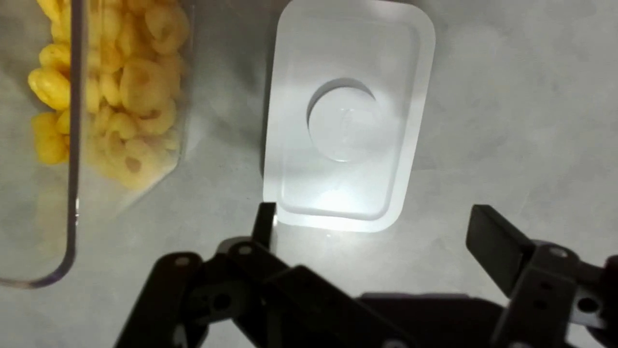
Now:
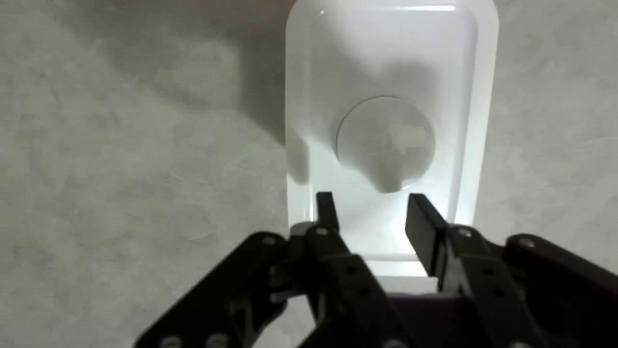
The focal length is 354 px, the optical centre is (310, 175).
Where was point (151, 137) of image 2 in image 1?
out of view
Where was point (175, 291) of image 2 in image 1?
out of view
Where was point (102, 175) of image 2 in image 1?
out of view
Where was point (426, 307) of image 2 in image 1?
on the gripper
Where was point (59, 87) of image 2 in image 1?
out of view
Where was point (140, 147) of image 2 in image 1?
out of view
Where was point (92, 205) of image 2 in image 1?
out of view
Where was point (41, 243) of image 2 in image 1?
out of view
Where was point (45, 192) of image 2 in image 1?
out of view
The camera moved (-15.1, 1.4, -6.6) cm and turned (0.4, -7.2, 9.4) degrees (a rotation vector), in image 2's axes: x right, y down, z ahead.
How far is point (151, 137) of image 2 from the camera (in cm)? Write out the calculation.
In image 1: out of view, so can't triangulate
Depth ≈ 37.3 cm
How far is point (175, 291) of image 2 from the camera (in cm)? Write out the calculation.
In image 1: out of view, so can't triangulate
Depth ≈ 42.4 cm
